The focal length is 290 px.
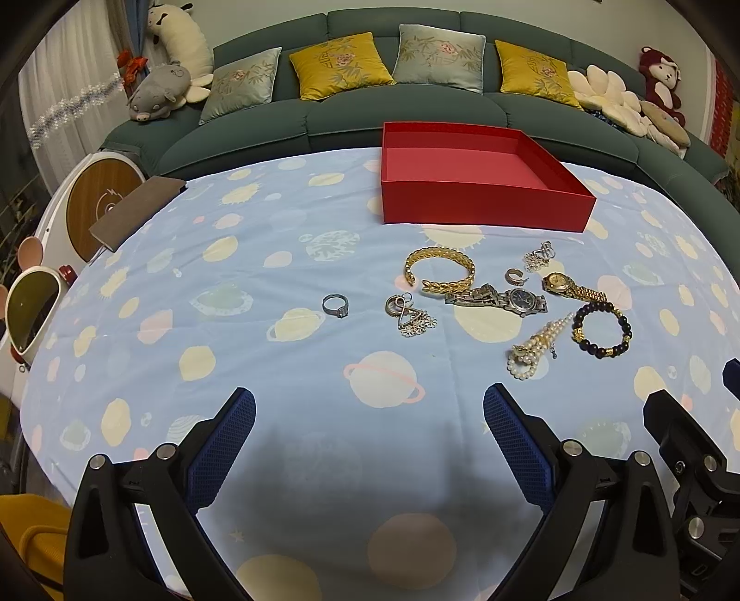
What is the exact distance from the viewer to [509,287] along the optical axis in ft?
0.722

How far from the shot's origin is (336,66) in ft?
2.994

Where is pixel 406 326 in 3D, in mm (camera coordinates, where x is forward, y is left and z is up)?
(204, -25, -11)

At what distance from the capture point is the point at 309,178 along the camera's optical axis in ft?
1.243

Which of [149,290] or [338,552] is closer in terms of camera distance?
[338,552]

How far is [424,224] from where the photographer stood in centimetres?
27.8

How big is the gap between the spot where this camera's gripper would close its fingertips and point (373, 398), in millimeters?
45

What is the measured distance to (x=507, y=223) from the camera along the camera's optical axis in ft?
0.880

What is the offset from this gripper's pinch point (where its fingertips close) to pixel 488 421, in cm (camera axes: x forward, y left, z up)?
(-2.4, -4.9, -1.1)

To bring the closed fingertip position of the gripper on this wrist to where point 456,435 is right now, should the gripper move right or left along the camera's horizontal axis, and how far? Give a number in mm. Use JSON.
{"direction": "right", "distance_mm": 50}

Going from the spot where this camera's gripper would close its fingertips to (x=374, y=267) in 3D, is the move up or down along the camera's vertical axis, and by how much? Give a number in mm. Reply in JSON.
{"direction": "up", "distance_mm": 72}

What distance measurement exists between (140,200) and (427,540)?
676mm

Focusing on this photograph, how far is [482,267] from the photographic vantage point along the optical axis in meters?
0.235

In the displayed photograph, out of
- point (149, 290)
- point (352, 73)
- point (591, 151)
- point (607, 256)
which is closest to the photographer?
point (607, 256)

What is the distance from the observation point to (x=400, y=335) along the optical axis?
19.9 centimetres

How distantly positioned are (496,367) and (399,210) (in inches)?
6.86

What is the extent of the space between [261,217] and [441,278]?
0.232m

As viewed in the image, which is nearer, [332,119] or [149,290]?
[149,290]

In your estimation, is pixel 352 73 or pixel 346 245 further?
pixel 352 73

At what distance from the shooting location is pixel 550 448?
0.217ft

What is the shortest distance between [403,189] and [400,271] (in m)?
0.081

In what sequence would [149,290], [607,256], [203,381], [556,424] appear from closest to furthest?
[556,424], [203,381], [607,256], [149,290]

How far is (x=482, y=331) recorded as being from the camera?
195 millimetres

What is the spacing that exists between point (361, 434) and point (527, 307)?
154 millimetres

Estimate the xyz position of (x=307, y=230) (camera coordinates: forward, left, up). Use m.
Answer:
(0.290, 0.068, 0.085)

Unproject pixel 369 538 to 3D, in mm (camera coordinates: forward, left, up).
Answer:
(117, 1, -121)

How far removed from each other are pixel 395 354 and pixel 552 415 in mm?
115
